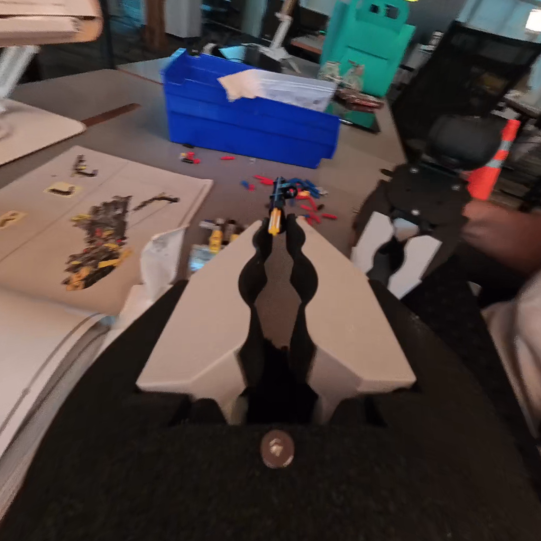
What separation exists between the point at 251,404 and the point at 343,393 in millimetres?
162

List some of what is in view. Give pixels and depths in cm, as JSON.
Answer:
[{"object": "blue bin", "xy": [247, 124], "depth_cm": 44.3}, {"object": "open instruction book", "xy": [75, 228], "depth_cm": 28.9}]

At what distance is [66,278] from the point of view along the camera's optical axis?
0.246m

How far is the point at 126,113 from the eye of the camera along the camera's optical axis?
0.503 meters

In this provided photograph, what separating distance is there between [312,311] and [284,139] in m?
0.450

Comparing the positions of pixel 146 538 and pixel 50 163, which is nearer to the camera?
pixel 146 538

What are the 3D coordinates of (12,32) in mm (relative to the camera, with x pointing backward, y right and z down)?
(-276, -255, -237)

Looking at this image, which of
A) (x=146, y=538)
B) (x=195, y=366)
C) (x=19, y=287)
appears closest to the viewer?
(x=146, y=538)

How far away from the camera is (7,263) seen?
243mm

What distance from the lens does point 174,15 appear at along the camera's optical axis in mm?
4074

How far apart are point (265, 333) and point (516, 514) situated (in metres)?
0.215

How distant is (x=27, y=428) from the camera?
16.8 centimetres

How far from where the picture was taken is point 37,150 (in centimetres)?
36.8

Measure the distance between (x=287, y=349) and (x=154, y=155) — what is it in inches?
14.15

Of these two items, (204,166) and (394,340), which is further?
(204,166)

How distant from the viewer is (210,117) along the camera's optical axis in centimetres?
43.3

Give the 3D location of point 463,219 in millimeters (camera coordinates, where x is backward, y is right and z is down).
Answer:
(-246, 179, -47)

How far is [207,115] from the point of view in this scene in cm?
43.0
